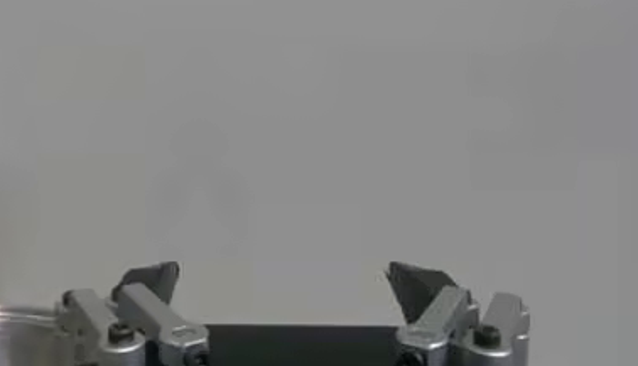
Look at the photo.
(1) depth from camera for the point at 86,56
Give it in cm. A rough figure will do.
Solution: 72cm
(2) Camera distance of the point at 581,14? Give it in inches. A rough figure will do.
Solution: 16in
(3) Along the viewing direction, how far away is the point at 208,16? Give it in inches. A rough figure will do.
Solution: 24in
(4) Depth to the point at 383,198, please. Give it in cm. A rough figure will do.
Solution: 47cm
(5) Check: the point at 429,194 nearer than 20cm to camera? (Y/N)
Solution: N
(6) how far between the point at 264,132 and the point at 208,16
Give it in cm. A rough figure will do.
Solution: 16cm
